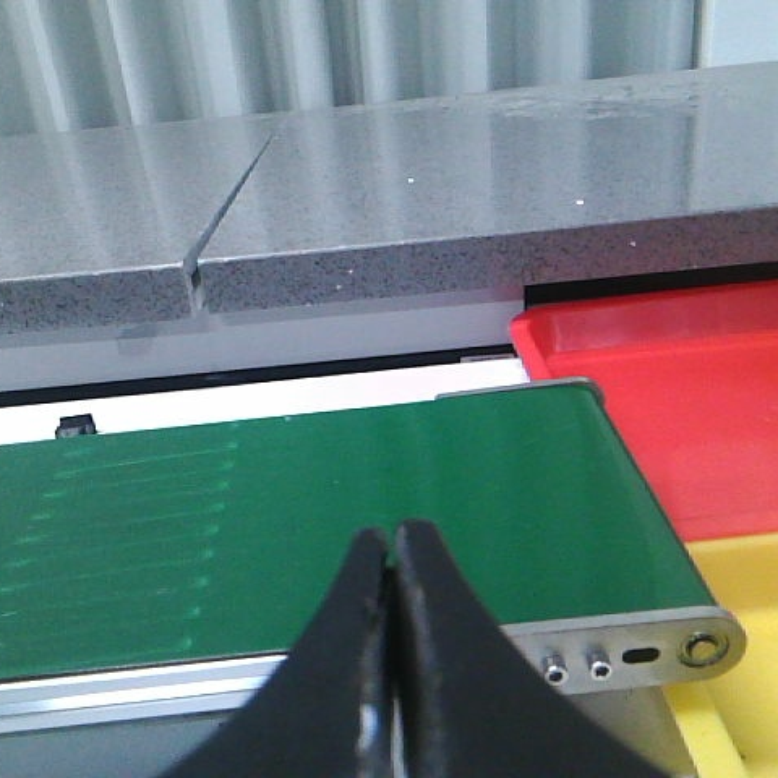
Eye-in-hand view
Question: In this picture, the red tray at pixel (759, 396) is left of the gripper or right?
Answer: right

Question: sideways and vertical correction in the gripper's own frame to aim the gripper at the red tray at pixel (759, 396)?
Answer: right: 22.1 cm and down: 11.5 cm

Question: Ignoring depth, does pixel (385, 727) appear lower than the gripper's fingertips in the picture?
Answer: yes

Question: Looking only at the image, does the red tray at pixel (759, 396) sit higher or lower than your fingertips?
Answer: higher

